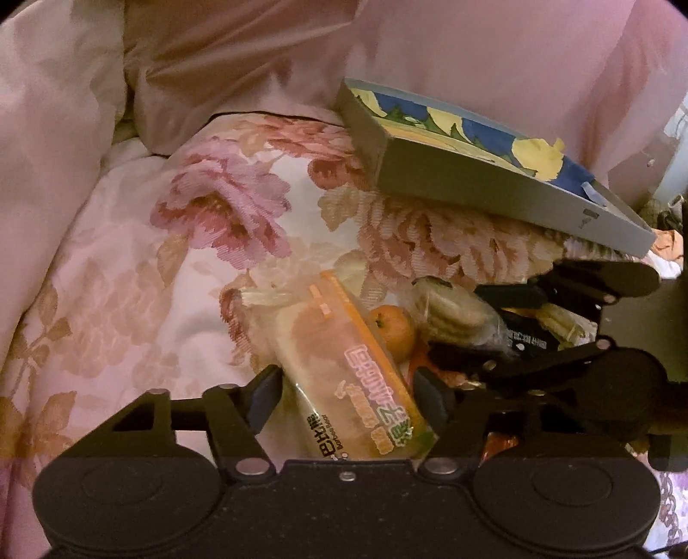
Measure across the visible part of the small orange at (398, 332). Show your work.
True span ≈ 3.6 cm
Edges: (384, 304), (409, 355)
Apparent span = √((409 - 384)² + (355 - 304)²) = 57 px
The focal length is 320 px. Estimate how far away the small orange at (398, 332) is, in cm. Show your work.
Distance = focal length × true span / apparent span = 320 × 3.6 / 57 = 20.2 cm
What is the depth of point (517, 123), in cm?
41.4
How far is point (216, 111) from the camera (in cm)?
25.2
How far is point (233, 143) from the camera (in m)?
0.203
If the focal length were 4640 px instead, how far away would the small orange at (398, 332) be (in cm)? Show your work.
Distance = focal length × true span / apparent span = 4640 × 3.6 / 57 = 293.1 cm
